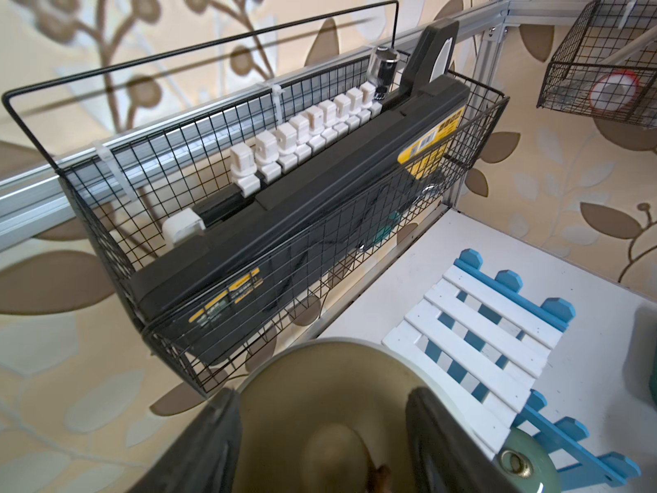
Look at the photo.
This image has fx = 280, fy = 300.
1. Quick one: the point at (578, 304) nearer the lens than the point at (297, 150)? Answer yes or no.
no
2. Given the point at (99, 293) and the point at (595, 345), return the one closer to the camera.
The point at (99, 293) is closest.
3. Which one is closer up, the point at (605, 129) or the point at (304, 21)?
Going with the point at (304, 21).
4. Give me the range from the camera to the point at (496, 62).
That's 589 millimetres.
5. The point at (605, 129) from the point at (595, 345), distance?
It's about 377 millimetres.
6. How far apart are the point at (99, 293) and the point at (578, 304) in real space, point to point?
My estimate is 772 millimetres.
